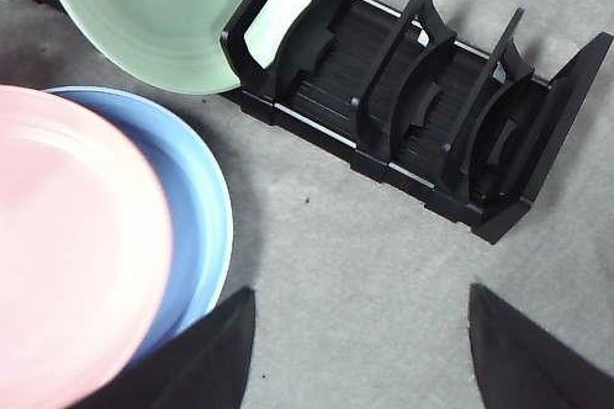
Operator: How close are the fingertips to the pink plate at (43,260), distance-wise?
Robot: The fingertips are 27.1 cm from the pink plate at (43,260).
